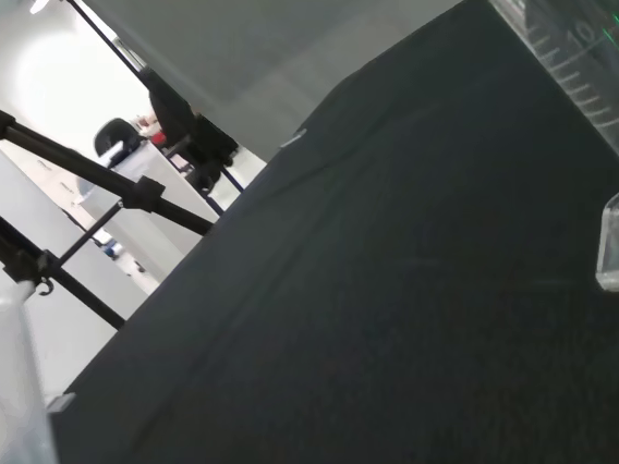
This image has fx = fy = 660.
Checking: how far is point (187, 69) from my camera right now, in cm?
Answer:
That's 212.7 centimeters.
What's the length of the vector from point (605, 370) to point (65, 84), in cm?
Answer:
725.6 centimeters
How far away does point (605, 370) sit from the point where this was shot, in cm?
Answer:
19.4 centimeters from the camera.
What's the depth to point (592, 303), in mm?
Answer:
It's roughly 220 millimeters from the lens.
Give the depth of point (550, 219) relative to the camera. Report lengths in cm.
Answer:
Estimated at 27.7 centimeters.
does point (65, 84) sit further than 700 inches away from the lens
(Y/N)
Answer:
N.
